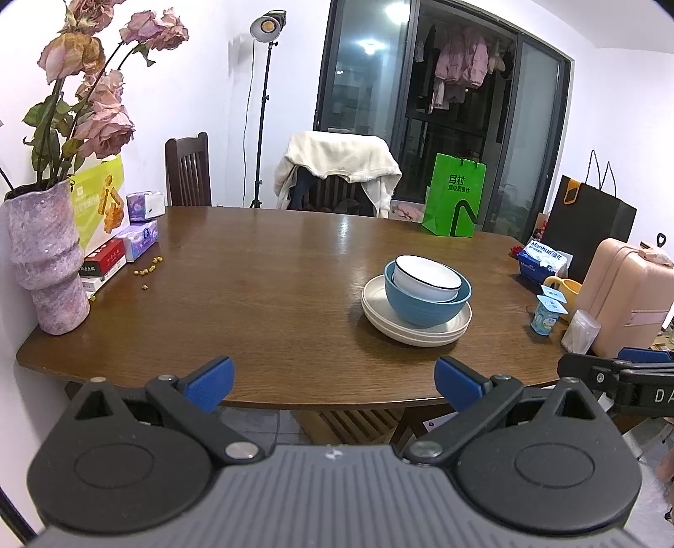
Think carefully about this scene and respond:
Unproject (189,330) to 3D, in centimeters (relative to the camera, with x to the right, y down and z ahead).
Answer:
(-23.0, 7.7, 45.8)

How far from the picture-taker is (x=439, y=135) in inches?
149.81

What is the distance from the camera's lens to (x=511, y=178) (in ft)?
8.30

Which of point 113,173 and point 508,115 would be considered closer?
point 113,173

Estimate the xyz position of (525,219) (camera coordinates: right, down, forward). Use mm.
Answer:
(1942, -636, 2761)

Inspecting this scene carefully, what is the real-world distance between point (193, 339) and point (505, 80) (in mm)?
4188

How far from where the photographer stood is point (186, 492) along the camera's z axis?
43mm

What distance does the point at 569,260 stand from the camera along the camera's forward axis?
0.70 metres

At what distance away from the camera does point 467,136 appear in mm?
3861

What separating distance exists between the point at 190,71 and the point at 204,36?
0.24 meters

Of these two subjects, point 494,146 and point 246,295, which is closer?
point 246,295

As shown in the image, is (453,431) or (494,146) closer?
(453,431)

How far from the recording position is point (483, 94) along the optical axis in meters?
3.46

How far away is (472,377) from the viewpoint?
0.10m

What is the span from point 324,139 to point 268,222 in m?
0.92

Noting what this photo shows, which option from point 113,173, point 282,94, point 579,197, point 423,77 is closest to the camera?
point 113,173

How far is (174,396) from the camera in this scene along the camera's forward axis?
0.08 metres

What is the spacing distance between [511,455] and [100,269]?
0.67 meters

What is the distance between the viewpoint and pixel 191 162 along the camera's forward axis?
46.96 inches

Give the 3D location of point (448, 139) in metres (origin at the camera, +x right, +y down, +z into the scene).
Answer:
(1.575, -1.966, 3.857)

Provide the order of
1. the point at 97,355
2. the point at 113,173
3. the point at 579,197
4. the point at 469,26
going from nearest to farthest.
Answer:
the point at 97,355, the point at 113,173, the point at 579,197, the point at 469,26

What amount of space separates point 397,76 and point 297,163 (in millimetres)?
1269

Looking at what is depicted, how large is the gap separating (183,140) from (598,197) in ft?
4.74
